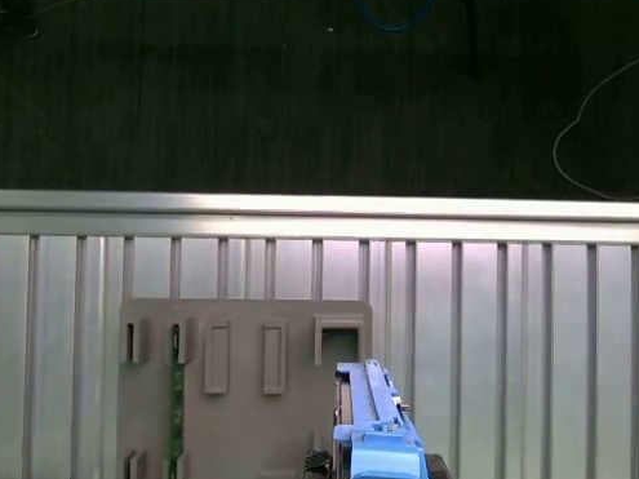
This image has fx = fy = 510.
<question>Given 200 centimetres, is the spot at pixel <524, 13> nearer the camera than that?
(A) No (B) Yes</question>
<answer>(B) Yes</answer>
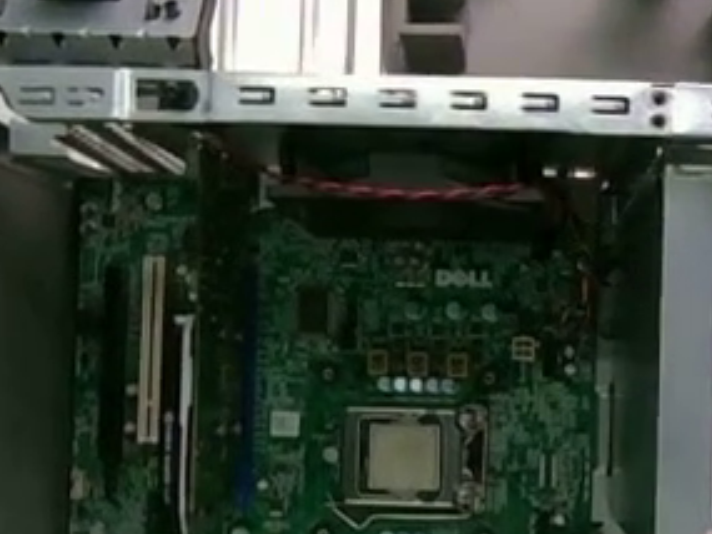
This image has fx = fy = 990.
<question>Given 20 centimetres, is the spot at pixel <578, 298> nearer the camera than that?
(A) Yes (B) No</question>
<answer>(B) No</answer>
